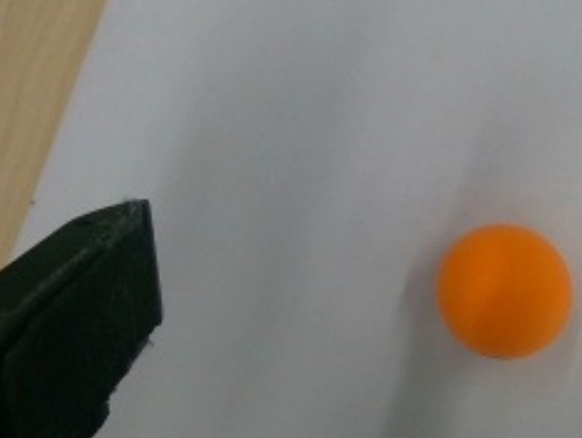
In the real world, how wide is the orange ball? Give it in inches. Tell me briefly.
1.5 inches, roughly.
